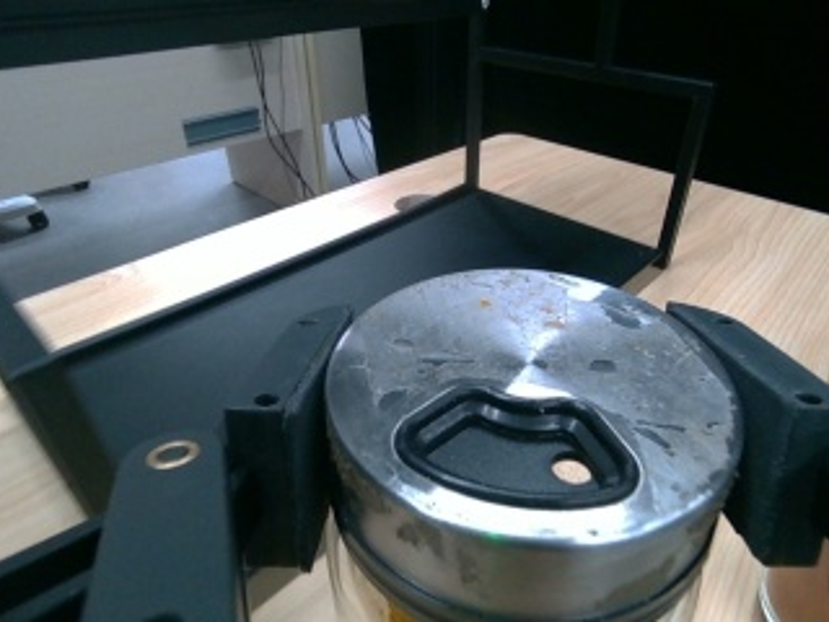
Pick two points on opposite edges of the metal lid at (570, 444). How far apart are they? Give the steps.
Physical size ≈ 5.0 cm
Opposite edges: (332, 444), (739, 444)
Apparent size = 739 − 332 = 407 px
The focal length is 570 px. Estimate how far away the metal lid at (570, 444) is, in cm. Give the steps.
Depth = focal length × physical size / apparent size = 570 × 5.0 / 407 = 7.0 cm
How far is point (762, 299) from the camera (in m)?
0.422
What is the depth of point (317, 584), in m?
0.230
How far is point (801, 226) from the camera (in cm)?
53.3
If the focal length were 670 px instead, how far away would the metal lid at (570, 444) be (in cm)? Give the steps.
Depth = focal length × physical size / apparent size = 670 × 5.0 / 407 = 8.2 cm
